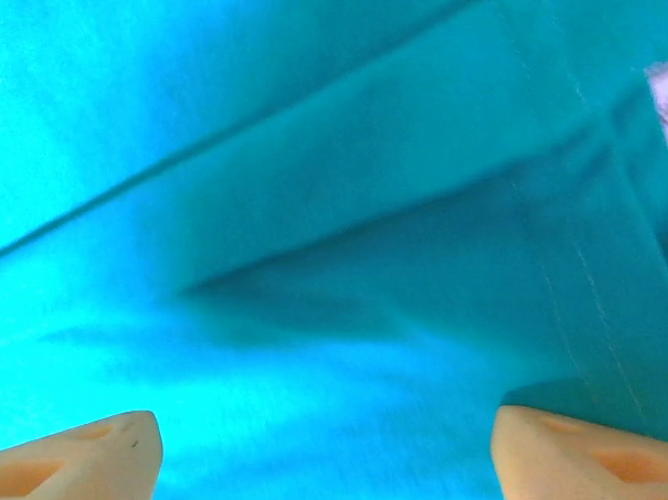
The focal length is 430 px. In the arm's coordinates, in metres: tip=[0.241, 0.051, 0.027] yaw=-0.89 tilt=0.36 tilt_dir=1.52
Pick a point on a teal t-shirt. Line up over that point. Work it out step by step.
Teal t-shirt: pixel (318, 220)
Going straight down, the gripper lands at: (342, 394)
Gap right in the picture ≈ -0.005 m
Gap up in the picture ≈ 0.044 m
Picture right, in the arm's axes = (cos(yaw), sin(yaw)) = (cos(-0.89), sin(-0.89)) = (0.629, -0.777)
Picture up, in the arm's axes = (-sin(yaw), cos(yaw)) = (0.777, 0.629)
Move = gap right × picture right + gap up × picture up = -0.005 × (0.629, -0.777) + 0.044 × (0.777, 0.629) = (0.031, 0.032) m
Target = tip + move = (0.241, 0.051) + (0.031, 0.032) = (0.272, 0.083) m
Distance to move = √(0.031² + 0.032²) = 0.045 m
Already lined up (within 0.02 m)? 0.045 ≥ 0.02, so no
